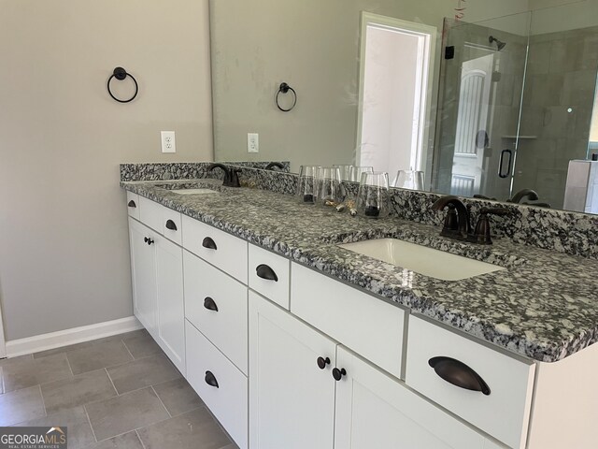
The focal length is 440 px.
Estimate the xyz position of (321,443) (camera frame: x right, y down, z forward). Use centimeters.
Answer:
(6, 55, 111)

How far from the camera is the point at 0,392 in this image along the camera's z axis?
80.4 inches

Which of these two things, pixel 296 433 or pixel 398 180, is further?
pixel 398 180

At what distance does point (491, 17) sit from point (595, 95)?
0.43 meters

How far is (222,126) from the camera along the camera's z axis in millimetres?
2758

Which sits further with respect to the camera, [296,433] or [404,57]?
[404,57]

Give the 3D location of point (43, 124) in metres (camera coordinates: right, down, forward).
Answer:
(-1.31, -0.51, 2.26)

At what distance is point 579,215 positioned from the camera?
1100mm

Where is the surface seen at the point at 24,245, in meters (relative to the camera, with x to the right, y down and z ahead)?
(-1.44, 0.11, 2.32)

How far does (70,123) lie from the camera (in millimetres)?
2330

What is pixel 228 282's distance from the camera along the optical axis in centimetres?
151

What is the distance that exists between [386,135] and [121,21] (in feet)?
5.30

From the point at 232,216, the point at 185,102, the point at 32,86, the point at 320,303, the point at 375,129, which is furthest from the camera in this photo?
the point at 185,102

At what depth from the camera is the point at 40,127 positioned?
2256mm

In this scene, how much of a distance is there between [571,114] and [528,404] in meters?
0.79

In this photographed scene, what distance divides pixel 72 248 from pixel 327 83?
165 cm

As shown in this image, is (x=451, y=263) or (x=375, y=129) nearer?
(x=451, y=263)

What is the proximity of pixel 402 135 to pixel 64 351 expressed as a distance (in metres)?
2.13

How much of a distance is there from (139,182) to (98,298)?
724 millimetres

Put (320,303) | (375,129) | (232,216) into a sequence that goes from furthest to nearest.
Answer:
1. (375,129)
2. (232,216)
3. (320,303)

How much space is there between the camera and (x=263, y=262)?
4.23 feet

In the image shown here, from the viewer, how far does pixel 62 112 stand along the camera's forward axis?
230 centimetres

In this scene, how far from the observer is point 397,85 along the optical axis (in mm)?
1747
